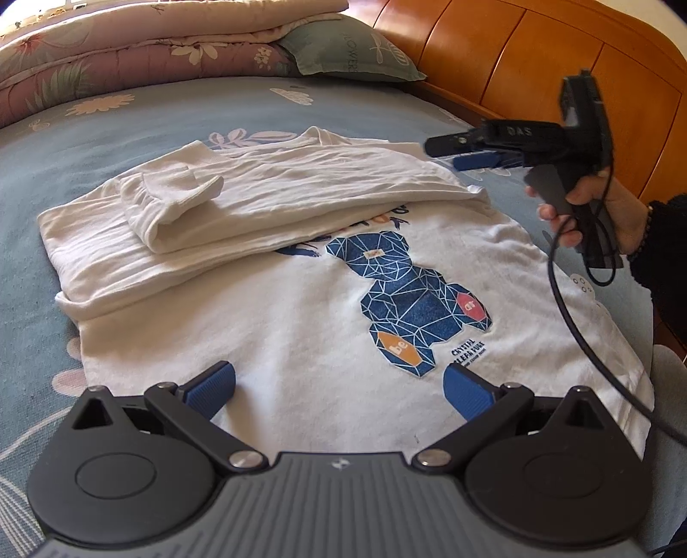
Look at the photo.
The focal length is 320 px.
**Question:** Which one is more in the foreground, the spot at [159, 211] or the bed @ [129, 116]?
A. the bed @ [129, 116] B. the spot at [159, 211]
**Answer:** B.

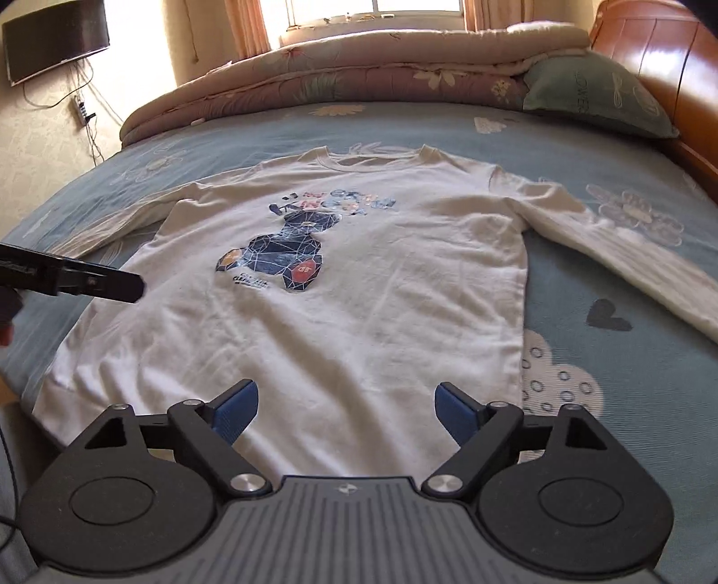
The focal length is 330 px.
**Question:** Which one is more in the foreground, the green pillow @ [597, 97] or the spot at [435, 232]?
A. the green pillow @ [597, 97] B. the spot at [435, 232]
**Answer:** B.

